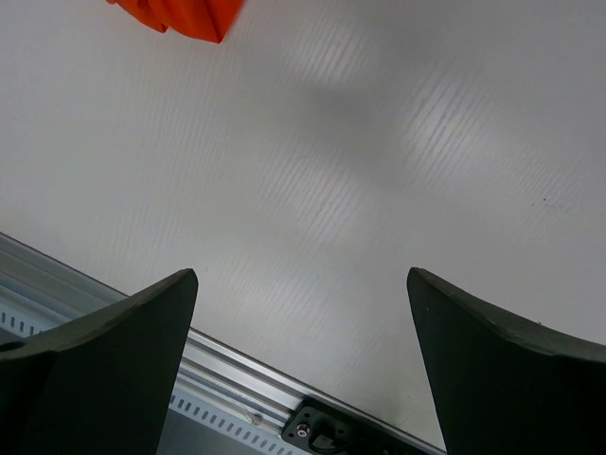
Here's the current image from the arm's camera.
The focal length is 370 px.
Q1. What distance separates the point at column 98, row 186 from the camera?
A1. 31.7cm

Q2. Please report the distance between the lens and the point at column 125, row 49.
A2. 26.4cm

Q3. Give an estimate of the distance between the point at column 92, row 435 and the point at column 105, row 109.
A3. 27.2cm

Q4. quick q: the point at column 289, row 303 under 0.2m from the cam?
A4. no

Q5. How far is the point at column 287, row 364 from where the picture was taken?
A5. 37.3cm

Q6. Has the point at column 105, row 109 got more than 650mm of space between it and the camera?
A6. no

